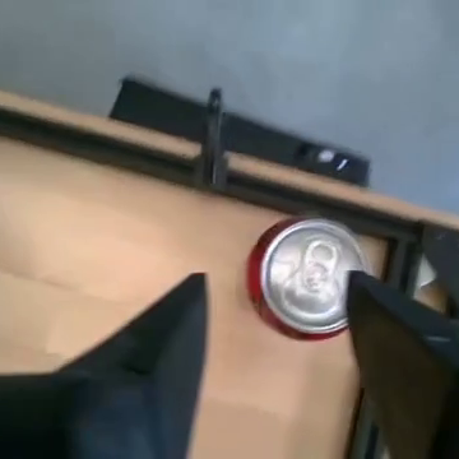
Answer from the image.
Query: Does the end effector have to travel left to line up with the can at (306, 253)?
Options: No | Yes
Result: No
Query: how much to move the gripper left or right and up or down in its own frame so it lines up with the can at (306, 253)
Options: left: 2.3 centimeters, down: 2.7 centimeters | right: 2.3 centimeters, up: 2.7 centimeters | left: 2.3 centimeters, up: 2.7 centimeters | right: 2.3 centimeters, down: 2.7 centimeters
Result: right: 2.3 centimeters, down: 2.7 centimeters
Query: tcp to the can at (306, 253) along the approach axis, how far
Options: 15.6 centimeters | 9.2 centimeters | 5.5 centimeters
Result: 9.2 centimeters
